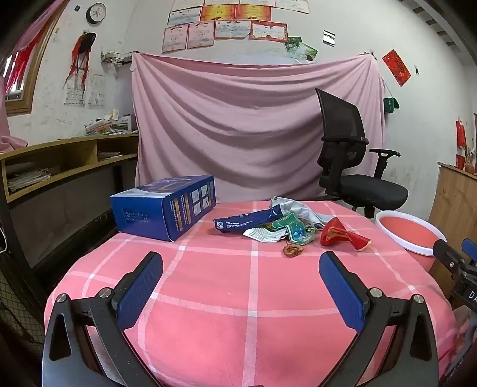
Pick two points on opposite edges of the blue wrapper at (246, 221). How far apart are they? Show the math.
True size ≈ 12.0 cm
Opposite edges: (216, 228), (283, 213)
Size in the image = √((283 - 216)² + (228 - 213)²) = 69 px
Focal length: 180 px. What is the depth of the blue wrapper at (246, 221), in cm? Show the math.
Depth = focal length × true size / size in the image = 180 × 12.0 / 69 = 31.3 cm
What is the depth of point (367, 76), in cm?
88.5
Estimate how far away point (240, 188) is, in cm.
117.1
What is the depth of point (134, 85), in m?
0.894
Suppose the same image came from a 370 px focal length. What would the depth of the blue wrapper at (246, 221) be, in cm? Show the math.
Depth = focal length × true size / size in the image = 370 × 12.0 / 69 = 64.3 cm
